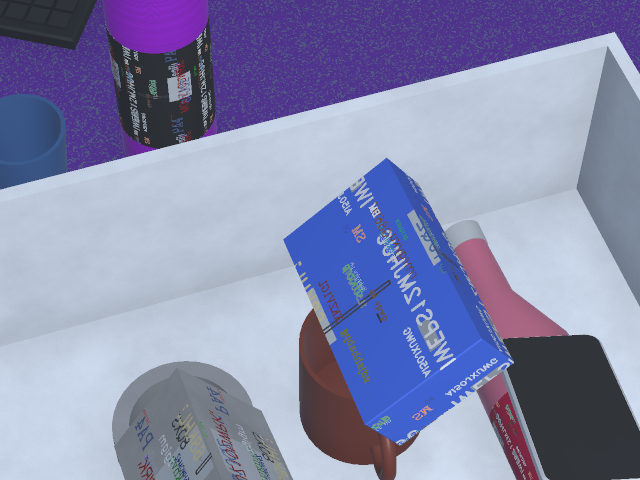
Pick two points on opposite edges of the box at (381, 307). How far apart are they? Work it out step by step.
True size ≈ 9.9 cm
Endpoints: (326, 337), (461, 265)
Size in pixels = √((461 - 326)² + (337 - 265)²) = 153 px
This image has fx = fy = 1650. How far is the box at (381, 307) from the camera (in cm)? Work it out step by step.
Depth = focal length × true size / size in pixels = 1650 × 9.9 / 153 = 106.8 cm
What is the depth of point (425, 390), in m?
1.016
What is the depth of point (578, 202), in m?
1.297
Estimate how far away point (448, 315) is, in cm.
101.9
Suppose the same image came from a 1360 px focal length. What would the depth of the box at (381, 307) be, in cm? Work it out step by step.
Depth = focal length × true size / size in pixels = 1360 × 9.9 / 153 = 88.0 cm
